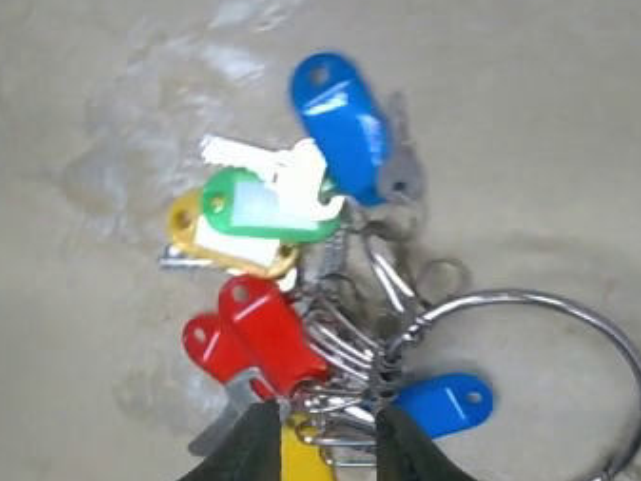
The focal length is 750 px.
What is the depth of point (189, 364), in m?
0.28
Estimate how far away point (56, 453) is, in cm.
31.5
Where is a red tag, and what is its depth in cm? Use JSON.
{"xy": [253, 305], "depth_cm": 25.3}
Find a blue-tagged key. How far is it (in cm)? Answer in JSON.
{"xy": [337, 109], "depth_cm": 22.4}
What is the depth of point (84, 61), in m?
0.25
